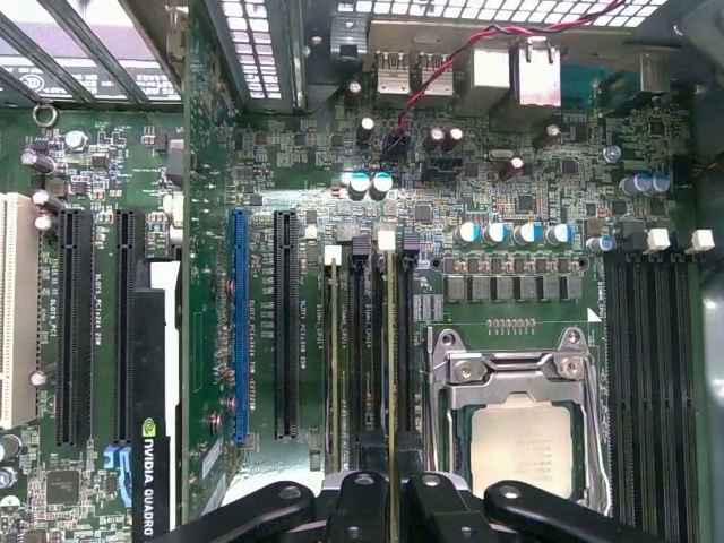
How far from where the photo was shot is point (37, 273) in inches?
6.81

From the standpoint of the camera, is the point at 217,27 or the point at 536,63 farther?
the point at 536,63

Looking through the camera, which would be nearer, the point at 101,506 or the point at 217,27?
the point at 217,27

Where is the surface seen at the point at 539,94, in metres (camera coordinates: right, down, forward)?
(0.068, -0.070, 0.169)

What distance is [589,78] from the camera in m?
0.192

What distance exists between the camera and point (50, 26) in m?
0.130

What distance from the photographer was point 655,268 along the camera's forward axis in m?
0.196

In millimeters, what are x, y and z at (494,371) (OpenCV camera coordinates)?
(56, 39, 187)

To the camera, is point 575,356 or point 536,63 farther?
point 575,356

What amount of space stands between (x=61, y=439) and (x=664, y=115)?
289 mm

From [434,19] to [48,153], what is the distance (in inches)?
6.26

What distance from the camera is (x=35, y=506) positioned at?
172 millimetres

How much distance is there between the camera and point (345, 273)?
0.184 meters

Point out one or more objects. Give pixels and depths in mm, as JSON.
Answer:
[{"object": "processor socket", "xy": [522, 430], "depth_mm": 184}]

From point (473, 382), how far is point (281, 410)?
80 millimetres

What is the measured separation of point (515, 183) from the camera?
0.646 ft

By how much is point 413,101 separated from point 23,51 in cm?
13.0

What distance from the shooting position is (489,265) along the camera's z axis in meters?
0.193
